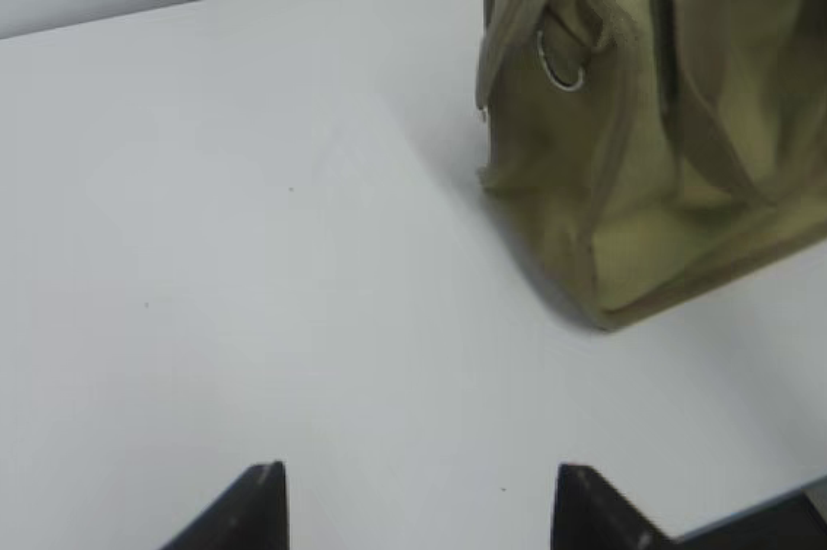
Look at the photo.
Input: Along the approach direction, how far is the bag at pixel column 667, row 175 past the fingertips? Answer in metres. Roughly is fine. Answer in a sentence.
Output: The bag at pixel column 667, row 175 lies ahead of the gripper tips, along the gripper axis, by 0.28 m.
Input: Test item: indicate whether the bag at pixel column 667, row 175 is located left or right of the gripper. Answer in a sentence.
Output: For alignment with the bag at pixel column 667, row 175, the direction of travel is right.
